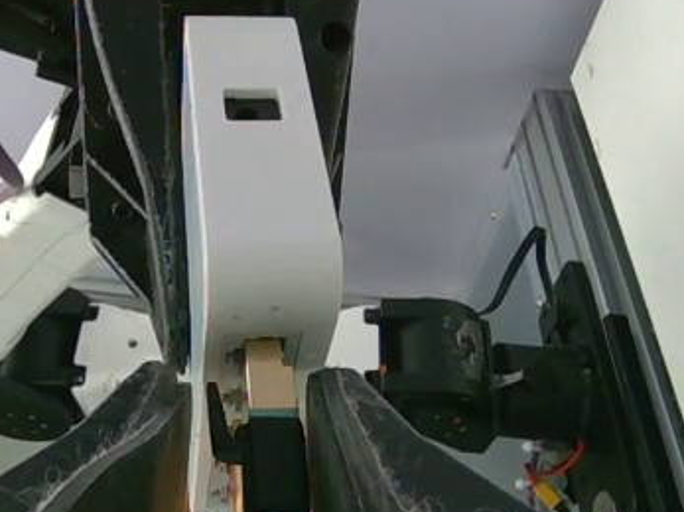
farthest of the spot at pixel [282, 164] and the spot at pixel [324, 16] = spot at pixel [324, 16]
lens-to-spot at pixel [430, 130] distance (inches) = 31
further back: the spot at pixel [511, 95] or the spot at pixel [550, 408] = spot at pixel [511, 95]
